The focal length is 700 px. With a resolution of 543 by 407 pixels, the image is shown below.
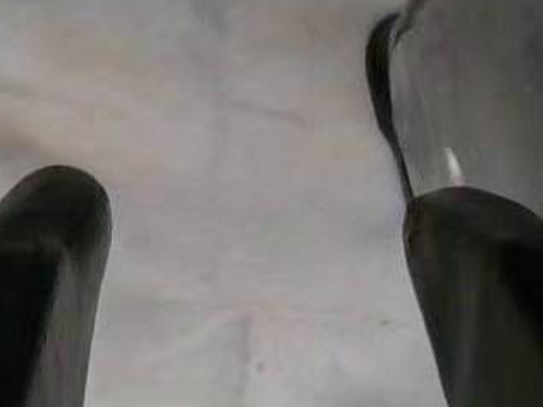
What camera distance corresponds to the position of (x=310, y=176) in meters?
0.621

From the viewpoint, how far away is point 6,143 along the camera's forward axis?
62.6 cm

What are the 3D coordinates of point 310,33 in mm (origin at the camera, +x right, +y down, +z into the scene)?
(32, -140, 581)

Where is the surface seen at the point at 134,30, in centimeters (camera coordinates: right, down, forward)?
(-11.5, -14.7, 58.4)

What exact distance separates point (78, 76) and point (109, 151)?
72mm

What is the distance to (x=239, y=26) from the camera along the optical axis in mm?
581

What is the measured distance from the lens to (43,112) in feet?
2.011

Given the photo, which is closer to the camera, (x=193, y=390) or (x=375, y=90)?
(x=375, y=90)

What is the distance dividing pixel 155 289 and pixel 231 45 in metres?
0.241

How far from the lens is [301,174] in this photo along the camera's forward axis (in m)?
0.621

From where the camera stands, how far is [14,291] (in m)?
0.067

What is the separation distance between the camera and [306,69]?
1.936ft

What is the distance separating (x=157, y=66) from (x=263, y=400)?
344mm

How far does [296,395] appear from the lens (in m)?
0.700

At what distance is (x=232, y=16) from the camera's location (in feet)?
1.897

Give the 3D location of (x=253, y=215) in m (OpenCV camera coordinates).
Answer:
(-0.016, 0.011, 0.635)

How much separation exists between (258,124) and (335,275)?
157mm

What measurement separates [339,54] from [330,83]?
25 mm

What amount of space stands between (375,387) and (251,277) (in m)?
0.163
